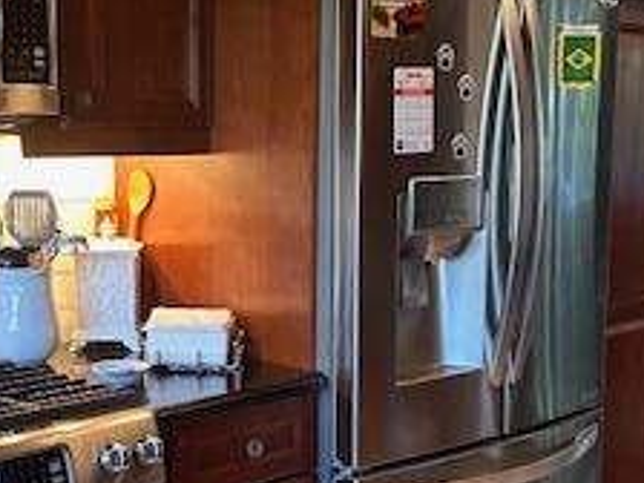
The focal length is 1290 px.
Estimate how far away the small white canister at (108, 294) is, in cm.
266.8
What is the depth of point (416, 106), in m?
2.396
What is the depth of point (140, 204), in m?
2.766
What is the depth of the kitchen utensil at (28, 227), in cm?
248.0
